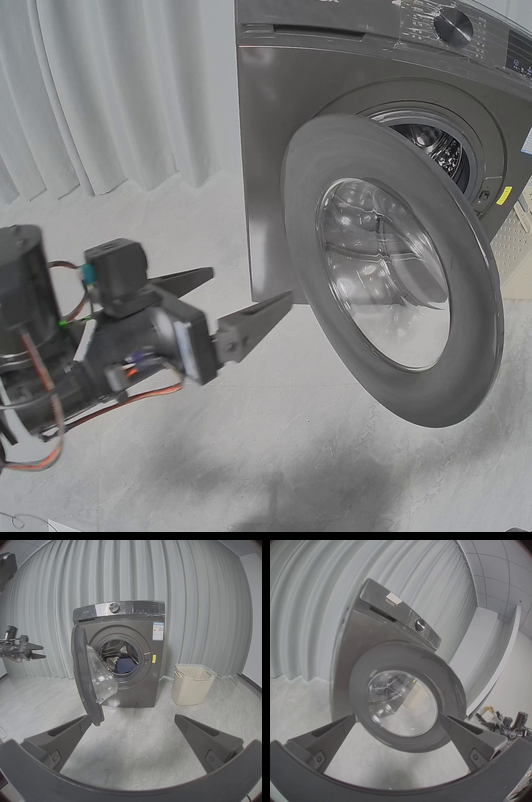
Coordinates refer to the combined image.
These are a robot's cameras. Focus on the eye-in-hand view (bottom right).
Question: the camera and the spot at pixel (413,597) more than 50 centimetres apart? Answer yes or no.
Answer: yes

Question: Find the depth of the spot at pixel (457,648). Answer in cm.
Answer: Maybe 223.1 centimetres.

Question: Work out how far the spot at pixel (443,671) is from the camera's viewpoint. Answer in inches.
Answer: 8.9 inches or so.

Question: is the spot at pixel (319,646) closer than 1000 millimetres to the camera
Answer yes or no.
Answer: yes

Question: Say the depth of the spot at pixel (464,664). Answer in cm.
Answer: 212.4 centimetres from the camera.

